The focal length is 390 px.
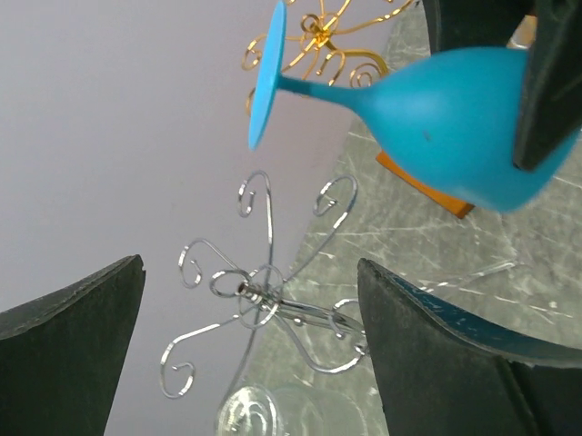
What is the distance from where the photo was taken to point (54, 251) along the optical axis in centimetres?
54.3

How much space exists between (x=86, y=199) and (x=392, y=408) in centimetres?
56.7

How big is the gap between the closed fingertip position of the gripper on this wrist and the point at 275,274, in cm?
64.3

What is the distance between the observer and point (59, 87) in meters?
0.52

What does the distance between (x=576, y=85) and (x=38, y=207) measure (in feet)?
1.95

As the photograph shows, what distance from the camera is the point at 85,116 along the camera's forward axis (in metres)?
0.55

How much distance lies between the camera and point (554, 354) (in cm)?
6.6

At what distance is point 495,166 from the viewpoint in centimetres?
21.5

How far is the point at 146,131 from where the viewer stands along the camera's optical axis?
60.4cm

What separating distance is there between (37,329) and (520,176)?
231 mm

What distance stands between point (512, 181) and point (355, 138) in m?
0.64

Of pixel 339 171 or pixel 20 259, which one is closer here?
pixel 20 259

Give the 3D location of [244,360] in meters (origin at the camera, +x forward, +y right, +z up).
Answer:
(0.753, -0.092, -0.276)

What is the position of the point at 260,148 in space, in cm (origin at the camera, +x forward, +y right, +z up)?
(74.1, -5.9, 13.1)

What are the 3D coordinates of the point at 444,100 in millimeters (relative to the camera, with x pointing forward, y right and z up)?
(203, 77, 59)

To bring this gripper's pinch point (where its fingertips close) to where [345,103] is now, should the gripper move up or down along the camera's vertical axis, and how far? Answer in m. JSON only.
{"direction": "up", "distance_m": 0.083}

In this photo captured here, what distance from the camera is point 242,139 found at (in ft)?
2.34

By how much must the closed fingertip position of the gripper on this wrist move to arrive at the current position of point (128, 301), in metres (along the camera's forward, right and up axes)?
(-0.018, -0.039, -0.010)

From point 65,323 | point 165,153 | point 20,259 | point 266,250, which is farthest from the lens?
point 266,250

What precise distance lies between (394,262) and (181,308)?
370 millimetres

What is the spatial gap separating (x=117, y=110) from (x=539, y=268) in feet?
2.02

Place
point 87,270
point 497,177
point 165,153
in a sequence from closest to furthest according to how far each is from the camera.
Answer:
point 497,177 → point 87,270 → point 165,153

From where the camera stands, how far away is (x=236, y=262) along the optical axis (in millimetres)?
736

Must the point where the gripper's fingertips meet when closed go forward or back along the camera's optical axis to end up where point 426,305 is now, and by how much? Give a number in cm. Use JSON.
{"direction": "back", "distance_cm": 4.9}

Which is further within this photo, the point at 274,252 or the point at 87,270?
the point at 274,252

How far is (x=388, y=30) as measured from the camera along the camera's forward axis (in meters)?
0.92

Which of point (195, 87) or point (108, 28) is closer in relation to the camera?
point (108, 28)
